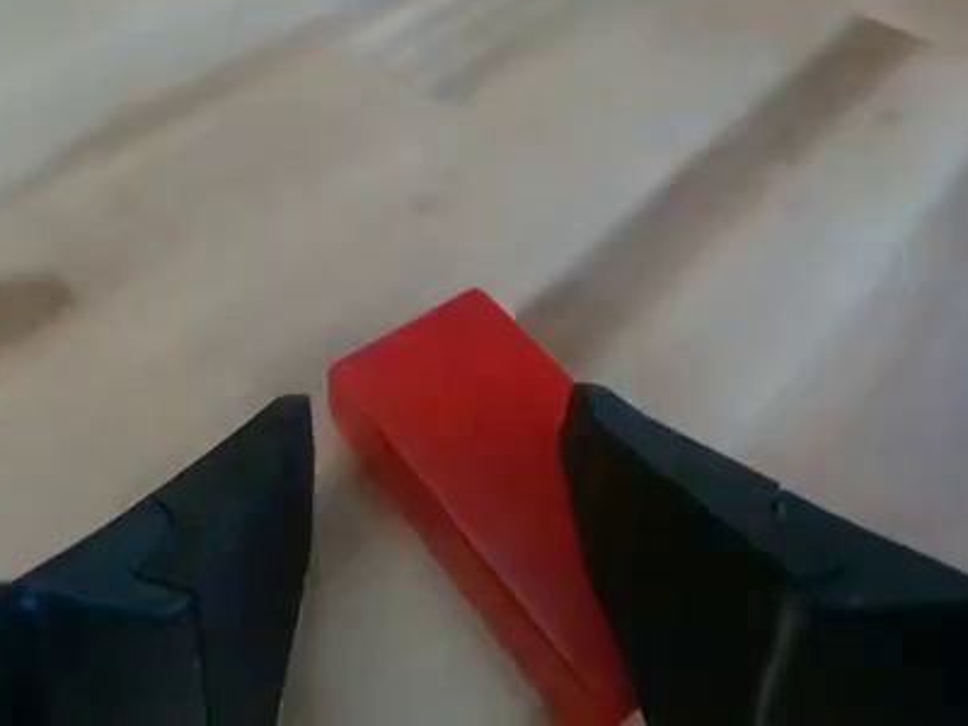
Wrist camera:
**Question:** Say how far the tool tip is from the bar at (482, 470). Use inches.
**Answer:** 0.3

